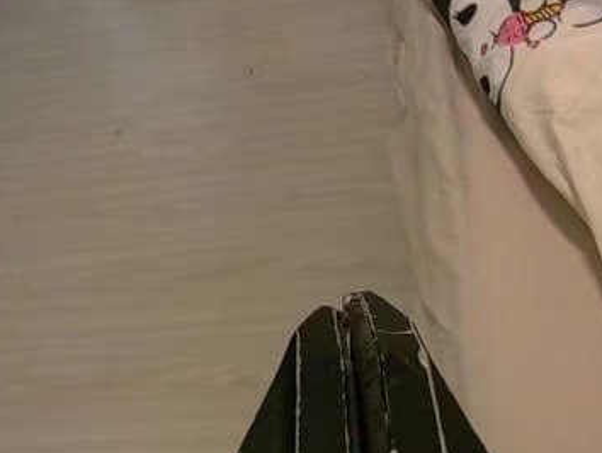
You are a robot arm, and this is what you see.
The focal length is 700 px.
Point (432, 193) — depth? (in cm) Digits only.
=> 61.4
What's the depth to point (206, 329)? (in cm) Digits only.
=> 101.4
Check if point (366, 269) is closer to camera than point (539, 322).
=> No
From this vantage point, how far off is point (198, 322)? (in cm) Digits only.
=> 102.6
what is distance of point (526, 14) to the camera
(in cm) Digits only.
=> 55.0
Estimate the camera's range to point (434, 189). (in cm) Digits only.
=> 61.3
